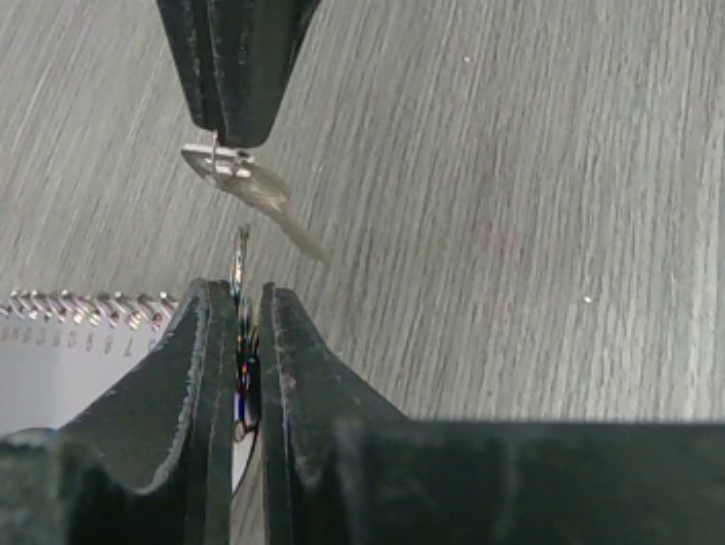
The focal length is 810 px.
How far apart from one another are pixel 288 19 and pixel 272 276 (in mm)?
130

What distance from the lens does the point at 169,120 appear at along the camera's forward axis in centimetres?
29.6

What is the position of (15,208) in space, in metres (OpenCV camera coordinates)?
(-0.134, -0.024, 0.297)

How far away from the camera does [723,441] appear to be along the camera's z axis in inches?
1.45

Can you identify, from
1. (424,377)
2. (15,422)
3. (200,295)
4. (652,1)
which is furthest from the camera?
(652,1)

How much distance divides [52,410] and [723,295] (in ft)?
0.589

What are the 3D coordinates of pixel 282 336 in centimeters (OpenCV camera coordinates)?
(-1.1, 0.9, 11.4)

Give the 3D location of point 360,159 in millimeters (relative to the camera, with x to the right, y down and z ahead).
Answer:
(-1, -38, 270)

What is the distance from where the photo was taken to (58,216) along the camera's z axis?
0.952 feet

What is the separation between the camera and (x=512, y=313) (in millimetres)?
239

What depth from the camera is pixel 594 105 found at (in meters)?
0.259

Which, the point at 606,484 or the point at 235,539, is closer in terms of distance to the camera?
the point at 606,484

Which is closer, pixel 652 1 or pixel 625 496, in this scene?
pixel 625 496

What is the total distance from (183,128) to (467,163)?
106 mm

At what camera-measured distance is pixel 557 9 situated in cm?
27.6

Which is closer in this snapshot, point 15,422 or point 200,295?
point 200,295

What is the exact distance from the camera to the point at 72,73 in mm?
318

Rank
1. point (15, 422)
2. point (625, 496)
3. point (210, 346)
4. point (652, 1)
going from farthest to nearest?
point (652, 1)
point (15, 422)
point (210, 346)
point (625, 496)

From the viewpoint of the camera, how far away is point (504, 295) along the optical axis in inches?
9.53

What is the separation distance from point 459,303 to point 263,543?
0.088 metres

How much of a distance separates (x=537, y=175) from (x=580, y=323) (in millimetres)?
48

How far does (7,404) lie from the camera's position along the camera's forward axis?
218 millimetres

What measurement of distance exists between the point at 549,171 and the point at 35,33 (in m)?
0.226
